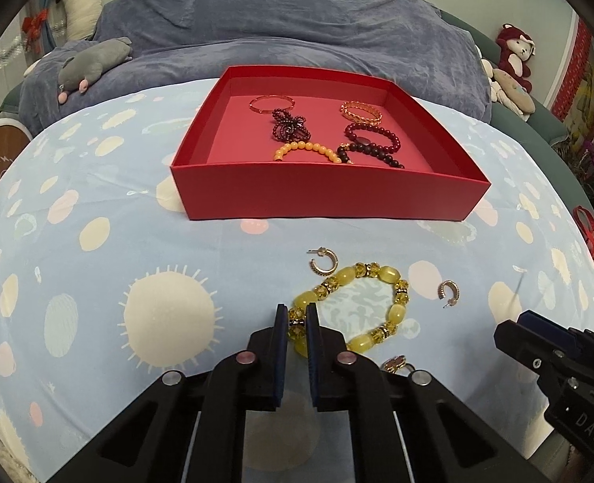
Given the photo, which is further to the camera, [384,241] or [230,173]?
[384,241]

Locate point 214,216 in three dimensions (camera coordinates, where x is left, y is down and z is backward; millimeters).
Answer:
(58, -18, -164)

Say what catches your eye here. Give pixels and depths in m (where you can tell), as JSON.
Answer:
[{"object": "yellow beaded bracelet", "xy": [397, 312]}, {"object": "red box", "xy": [327, 196], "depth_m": 0.158}, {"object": "blue blanket", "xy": [295, 33]}, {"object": "grey plush toy", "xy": [94, 65]}]

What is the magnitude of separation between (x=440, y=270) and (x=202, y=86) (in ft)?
1.421

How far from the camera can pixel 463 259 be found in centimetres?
17.0

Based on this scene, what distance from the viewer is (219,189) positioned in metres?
0.144

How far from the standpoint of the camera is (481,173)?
160 mm

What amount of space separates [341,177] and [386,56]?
1128 millimetres

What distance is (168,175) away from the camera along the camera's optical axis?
0.631 ft

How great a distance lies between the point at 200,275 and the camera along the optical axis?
0.467 ft

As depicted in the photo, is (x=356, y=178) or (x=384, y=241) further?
(x=384, y=241)

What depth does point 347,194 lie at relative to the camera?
6.23 inches

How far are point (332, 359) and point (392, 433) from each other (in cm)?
3.8

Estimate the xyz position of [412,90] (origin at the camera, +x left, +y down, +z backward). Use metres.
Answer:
(-0.451, -0.593, -0.742)

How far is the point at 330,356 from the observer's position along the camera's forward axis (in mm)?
81

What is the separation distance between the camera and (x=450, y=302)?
0.480 feet

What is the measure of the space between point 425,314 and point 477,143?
1.255 ft
